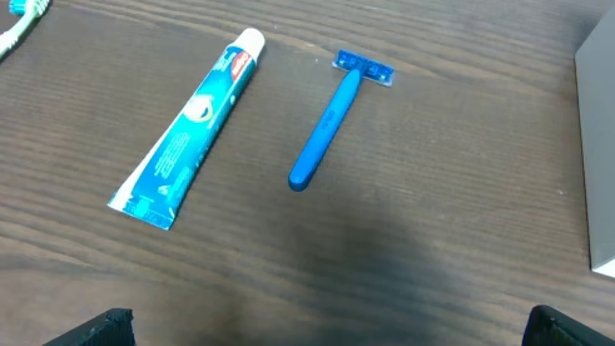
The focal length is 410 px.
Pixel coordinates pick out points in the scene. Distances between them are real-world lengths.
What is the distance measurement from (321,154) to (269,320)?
0.095 metres

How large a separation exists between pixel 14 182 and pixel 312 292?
171mm

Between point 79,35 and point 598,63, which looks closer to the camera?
point 598,63

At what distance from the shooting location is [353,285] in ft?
0.653

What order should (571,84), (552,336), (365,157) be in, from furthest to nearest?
(571,84), (365,157), (552,336)

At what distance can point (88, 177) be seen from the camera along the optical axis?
0.744 ft

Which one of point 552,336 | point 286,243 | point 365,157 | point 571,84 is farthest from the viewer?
point 571,84

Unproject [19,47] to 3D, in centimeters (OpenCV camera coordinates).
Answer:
(-19.5, -8.5, 28.3)

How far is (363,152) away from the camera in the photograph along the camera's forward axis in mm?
246

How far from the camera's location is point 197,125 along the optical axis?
0.232m

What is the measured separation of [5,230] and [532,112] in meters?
0.321

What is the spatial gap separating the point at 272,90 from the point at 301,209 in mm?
91

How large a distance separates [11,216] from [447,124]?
25.4 centimetres

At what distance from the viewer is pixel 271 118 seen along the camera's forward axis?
258 mm

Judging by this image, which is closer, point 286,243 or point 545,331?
point 545,331

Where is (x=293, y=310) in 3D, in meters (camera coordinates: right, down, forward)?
(-0.006, 0.065, 0.191)

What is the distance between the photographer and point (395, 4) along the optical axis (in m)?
0.335

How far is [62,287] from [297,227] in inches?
4.55

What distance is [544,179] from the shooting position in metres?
0.241

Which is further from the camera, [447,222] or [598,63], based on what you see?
[598,63]

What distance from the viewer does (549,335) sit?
79 mm

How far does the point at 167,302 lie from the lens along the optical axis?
19.1 centimetres

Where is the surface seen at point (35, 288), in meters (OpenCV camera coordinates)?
(-0.127, 0.054, 0.192)
